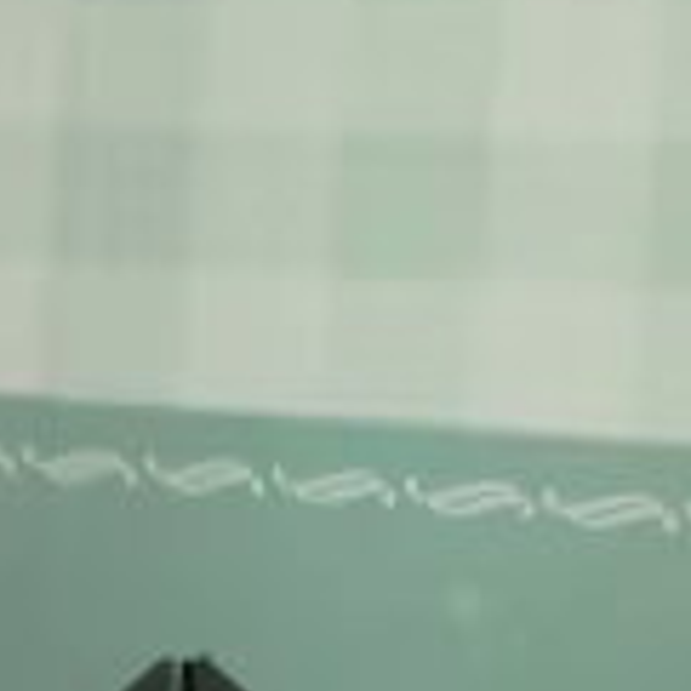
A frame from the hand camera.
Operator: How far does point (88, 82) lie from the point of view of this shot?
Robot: 15.0 inches
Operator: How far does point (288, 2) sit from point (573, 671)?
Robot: 7.9 inches
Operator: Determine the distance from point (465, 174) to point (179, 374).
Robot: 3.8 inches
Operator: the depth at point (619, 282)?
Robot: 14.3 inches
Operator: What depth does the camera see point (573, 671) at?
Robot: 14.1 inches
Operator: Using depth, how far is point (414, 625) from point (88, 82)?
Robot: 7.1 inches
